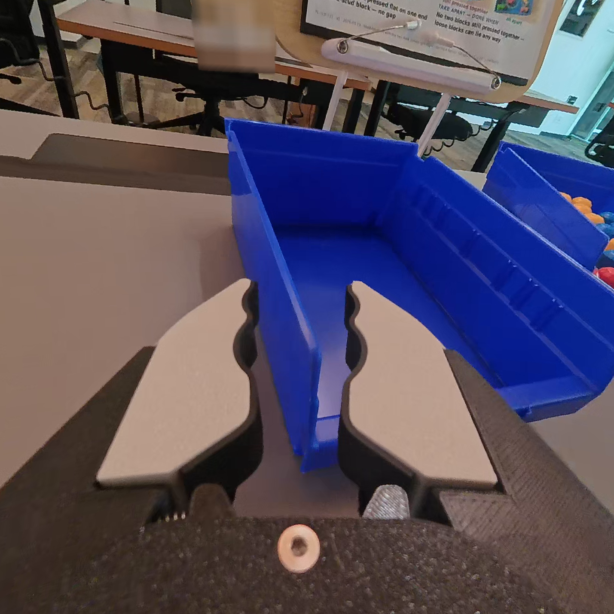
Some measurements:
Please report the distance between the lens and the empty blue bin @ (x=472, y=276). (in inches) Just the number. 12.2
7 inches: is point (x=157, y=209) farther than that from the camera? Yes
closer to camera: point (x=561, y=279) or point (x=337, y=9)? point (x=561, y=279)
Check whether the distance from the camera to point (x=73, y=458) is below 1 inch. No
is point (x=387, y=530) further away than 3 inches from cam No
